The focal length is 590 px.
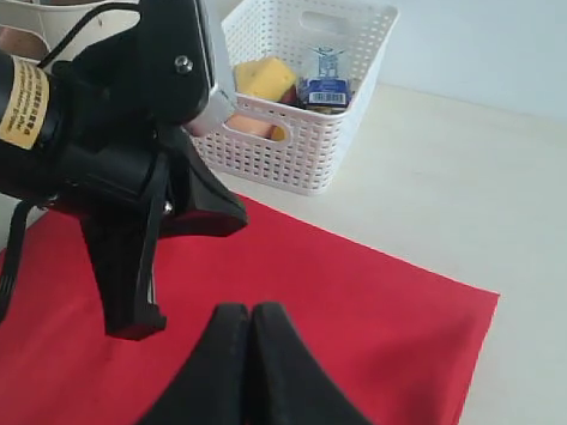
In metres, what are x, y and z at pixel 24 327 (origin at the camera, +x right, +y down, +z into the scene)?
(-0.169, 0.075, 0.383)

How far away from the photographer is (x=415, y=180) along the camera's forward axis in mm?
526

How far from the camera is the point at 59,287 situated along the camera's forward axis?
406 millimetres

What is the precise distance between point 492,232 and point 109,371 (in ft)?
1.014

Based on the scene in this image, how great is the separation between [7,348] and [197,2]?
0.263 m

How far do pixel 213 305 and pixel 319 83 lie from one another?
0.786ft

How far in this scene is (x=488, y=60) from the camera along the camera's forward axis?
586mm

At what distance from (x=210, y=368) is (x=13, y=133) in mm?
162

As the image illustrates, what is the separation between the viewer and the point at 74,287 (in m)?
0.407

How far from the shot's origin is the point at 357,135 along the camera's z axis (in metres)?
0.565

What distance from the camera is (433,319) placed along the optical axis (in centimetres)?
41.0

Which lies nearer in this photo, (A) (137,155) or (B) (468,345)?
(A) (137,155)

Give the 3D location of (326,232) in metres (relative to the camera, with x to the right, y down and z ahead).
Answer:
(0.033, 0.015, 0.454)

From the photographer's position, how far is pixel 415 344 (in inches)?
15.59

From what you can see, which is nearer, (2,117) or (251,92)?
(2,117)

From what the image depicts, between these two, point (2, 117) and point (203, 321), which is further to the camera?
point (203, 321)

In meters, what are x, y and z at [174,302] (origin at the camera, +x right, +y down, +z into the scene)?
(-0.075, 0.062, 0.405)

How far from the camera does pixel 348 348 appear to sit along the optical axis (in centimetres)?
38.9

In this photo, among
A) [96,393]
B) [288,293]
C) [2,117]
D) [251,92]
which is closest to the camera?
[2,117]

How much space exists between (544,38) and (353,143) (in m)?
0.197

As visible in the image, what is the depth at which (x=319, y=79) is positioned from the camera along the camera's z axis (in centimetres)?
54.3

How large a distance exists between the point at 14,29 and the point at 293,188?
0.845 ft

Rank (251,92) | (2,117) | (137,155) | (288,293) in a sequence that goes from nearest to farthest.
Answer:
(2,117) → (137,155) → (288,293) → (251,92)
